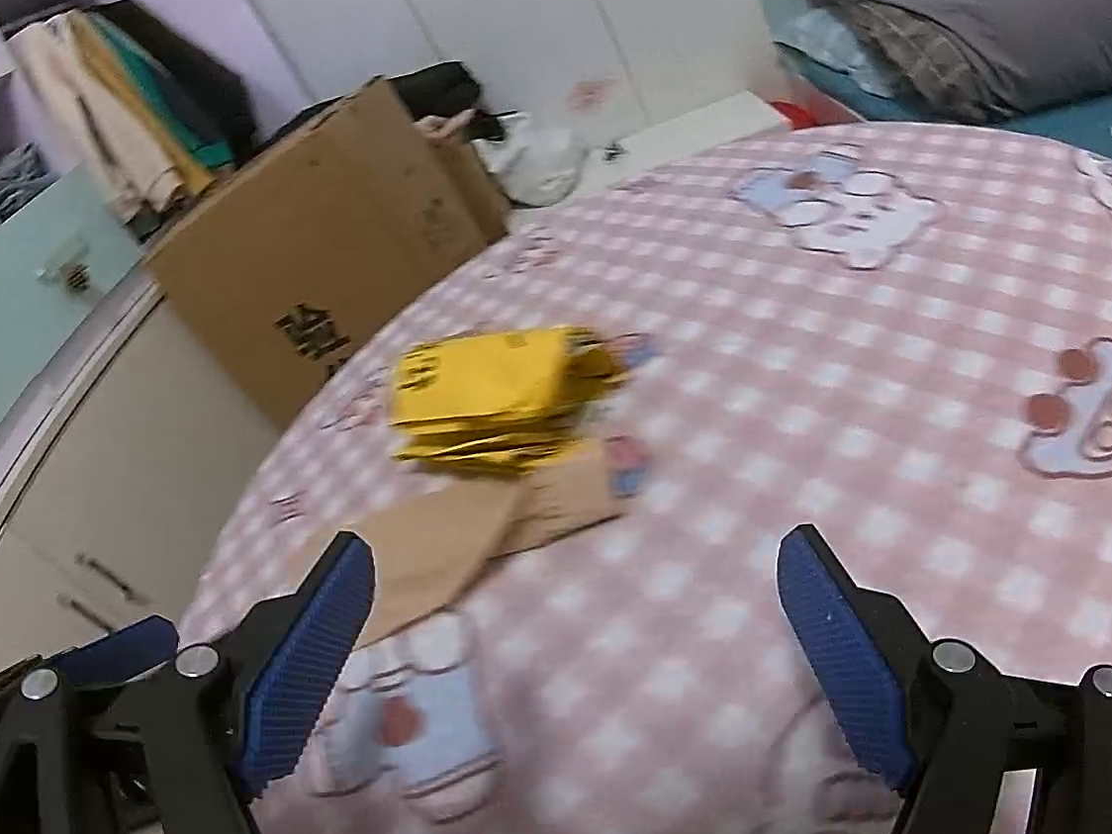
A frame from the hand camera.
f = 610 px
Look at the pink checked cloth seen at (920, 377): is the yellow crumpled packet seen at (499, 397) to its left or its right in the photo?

left

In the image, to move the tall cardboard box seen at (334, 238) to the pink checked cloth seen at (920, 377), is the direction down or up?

down

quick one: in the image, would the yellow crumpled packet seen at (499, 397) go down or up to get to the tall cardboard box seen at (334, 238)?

up

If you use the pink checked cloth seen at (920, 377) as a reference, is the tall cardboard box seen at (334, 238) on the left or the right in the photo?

left

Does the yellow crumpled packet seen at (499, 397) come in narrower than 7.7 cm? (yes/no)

yes

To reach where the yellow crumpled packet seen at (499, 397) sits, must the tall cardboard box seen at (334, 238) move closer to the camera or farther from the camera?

closer

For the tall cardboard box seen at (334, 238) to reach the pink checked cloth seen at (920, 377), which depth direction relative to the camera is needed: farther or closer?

closer

